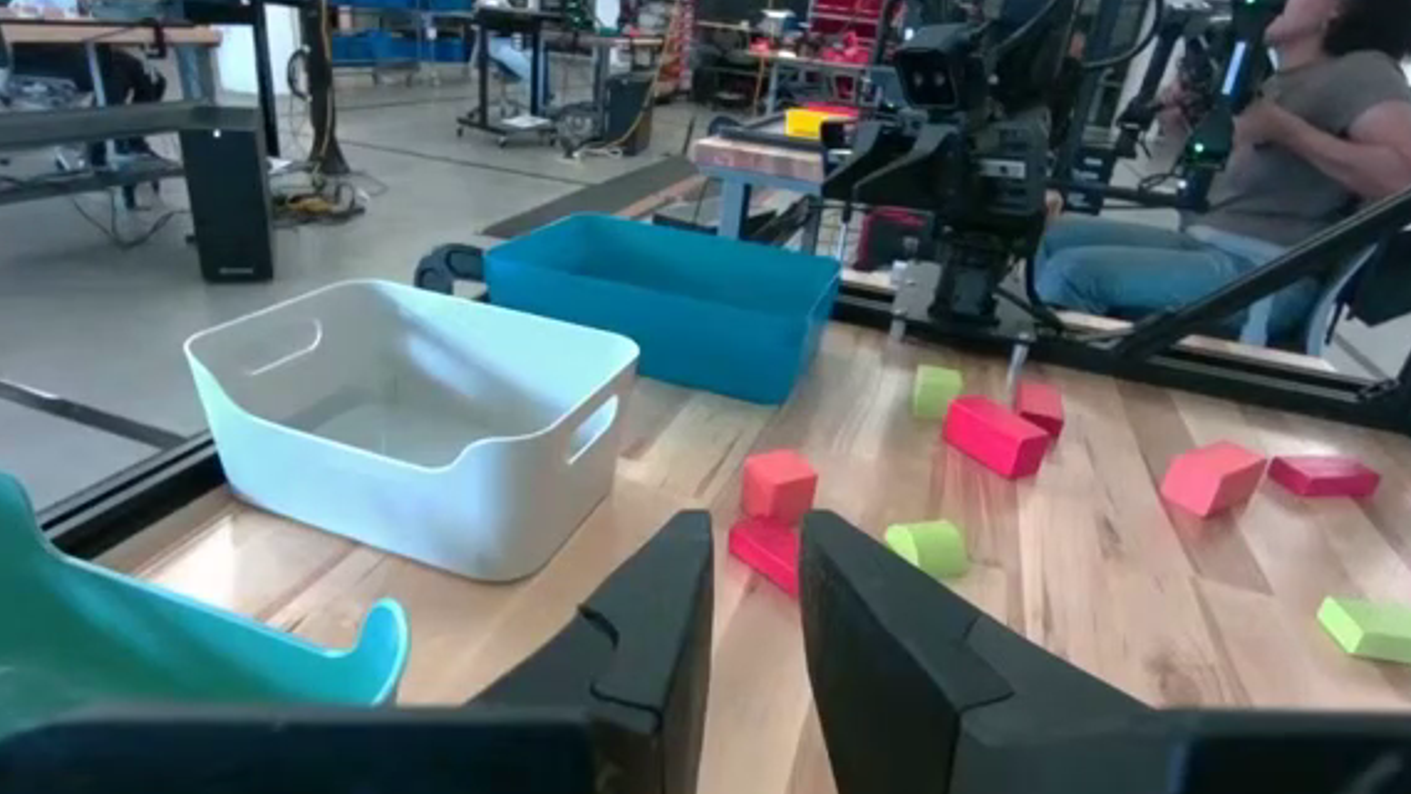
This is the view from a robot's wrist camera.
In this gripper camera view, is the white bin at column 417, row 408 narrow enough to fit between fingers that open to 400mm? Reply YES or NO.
YES.
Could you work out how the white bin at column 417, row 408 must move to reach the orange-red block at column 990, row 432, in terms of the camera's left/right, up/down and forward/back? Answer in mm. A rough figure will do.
Right 361mm, down 16mm, forward 17mm.
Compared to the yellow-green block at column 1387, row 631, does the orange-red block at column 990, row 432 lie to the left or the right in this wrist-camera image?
Left.
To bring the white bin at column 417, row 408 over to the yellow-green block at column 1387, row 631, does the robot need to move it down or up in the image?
Down.
